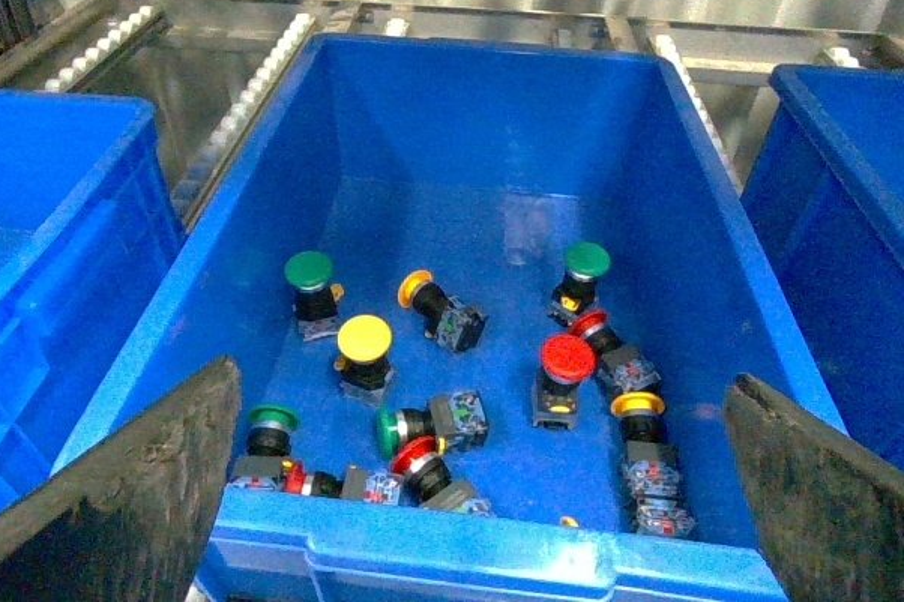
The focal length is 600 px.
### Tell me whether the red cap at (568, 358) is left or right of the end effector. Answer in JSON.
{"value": "right"}

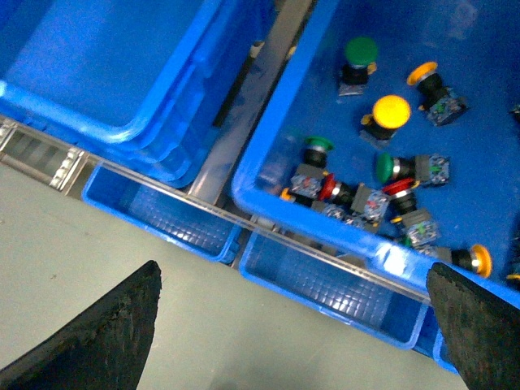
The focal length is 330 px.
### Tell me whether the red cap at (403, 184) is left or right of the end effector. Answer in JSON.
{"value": "right"}

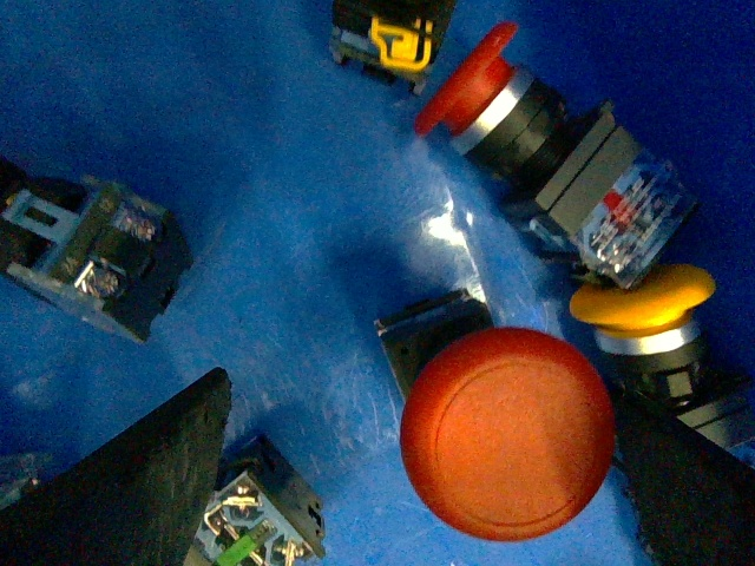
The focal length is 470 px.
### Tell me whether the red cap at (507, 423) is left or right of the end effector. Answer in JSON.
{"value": "right"}

